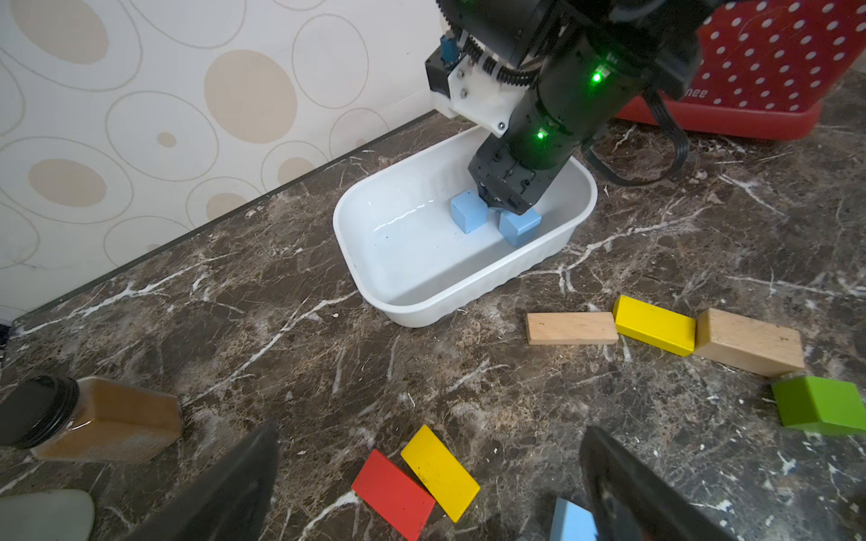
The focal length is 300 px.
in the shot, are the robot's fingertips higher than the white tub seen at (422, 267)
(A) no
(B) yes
A
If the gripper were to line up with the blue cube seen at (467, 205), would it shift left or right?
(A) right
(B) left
A
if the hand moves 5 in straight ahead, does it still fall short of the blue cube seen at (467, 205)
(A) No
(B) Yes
B
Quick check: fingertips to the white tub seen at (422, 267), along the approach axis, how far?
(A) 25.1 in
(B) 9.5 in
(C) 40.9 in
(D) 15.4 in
B
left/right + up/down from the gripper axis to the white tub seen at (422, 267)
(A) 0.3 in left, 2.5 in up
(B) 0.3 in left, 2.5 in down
B
